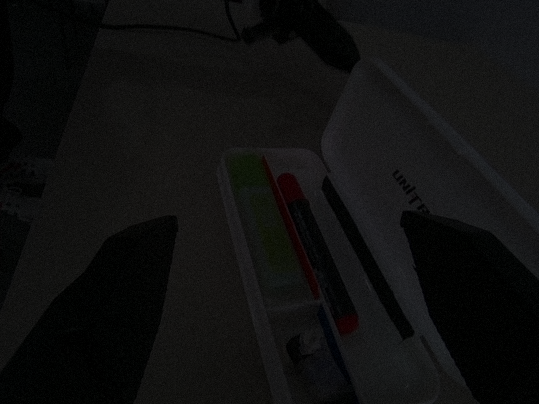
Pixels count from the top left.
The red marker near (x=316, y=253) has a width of 1.4 cm.
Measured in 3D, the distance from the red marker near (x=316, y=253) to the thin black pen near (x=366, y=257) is 4.3 cm.
